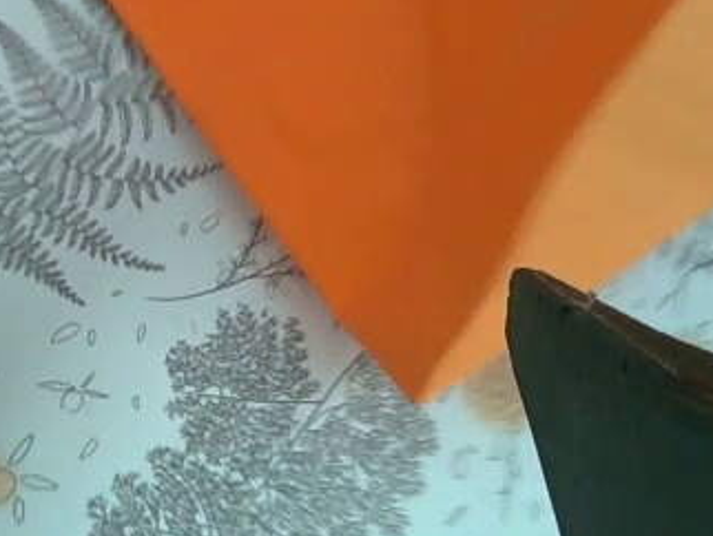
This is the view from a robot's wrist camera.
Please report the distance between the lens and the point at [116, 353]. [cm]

26.8 cm

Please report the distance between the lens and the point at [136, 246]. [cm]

27.9 cm

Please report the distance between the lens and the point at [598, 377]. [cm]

11.7 cm

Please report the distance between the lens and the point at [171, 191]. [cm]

28.7 cm

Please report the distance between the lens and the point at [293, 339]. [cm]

28.7 cm

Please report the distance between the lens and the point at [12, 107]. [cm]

27.7 cm

